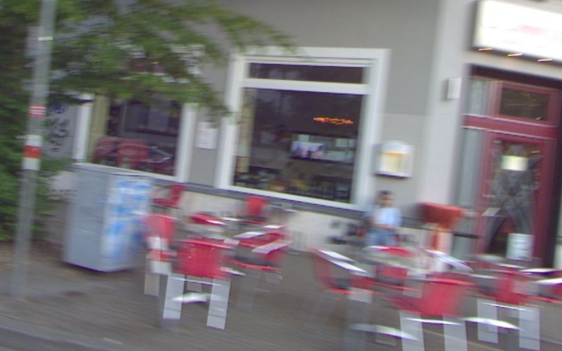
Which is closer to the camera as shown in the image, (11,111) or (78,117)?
(11,111)

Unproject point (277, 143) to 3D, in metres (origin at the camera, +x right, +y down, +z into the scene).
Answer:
(-0.14, -0.83, 17.07)

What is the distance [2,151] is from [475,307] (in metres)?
5.96

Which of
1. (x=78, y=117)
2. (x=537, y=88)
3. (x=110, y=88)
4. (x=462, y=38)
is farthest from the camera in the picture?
(x=78, y=117)

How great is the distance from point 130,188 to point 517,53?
6534 mm

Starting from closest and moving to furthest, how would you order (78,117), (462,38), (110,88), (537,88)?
(110,88)
(462,38)
(537,88)
(78,117)

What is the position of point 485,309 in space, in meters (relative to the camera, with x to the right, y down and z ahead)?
(2.45, 1.57, 8.21)

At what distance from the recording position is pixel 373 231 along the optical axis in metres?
9.76

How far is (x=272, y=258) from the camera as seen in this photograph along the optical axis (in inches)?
262

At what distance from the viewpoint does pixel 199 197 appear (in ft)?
37.7

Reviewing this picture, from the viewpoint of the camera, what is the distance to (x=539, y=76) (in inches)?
416

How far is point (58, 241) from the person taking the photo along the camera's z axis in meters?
7.98

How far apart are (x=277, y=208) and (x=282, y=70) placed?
3.38 meters

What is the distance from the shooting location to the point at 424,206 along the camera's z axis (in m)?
9.66

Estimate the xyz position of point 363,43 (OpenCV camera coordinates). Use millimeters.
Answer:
(1288, -2041, 10411)

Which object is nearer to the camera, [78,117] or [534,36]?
[534,36]

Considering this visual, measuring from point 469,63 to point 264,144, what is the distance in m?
7.89

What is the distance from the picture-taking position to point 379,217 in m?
9.73

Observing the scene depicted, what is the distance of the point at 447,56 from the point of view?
9.99m

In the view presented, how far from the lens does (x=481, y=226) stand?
10665mm

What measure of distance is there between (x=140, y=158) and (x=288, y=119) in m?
5.45

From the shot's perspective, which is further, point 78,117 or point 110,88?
point 78,117

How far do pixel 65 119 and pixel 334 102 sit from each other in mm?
6901
